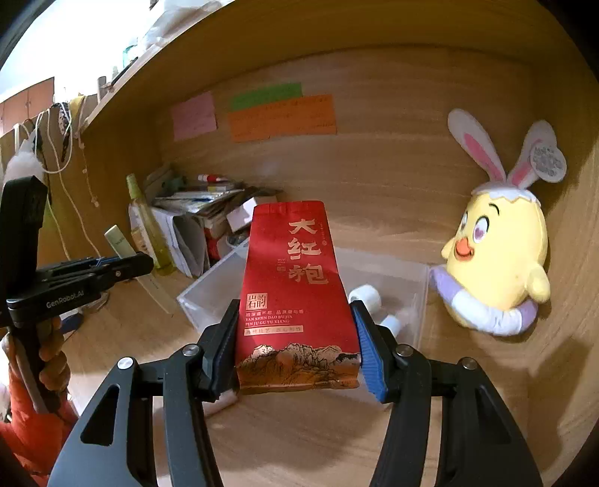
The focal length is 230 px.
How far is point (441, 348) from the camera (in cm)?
22.0
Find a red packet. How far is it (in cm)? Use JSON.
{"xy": [296, 328], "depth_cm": 9.5}
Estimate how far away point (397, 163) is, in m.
0.300
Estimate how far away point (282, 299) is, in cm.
10.8
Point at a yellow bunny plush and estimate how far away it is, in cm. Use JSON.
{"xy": [491, 283], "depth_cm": 16.8}
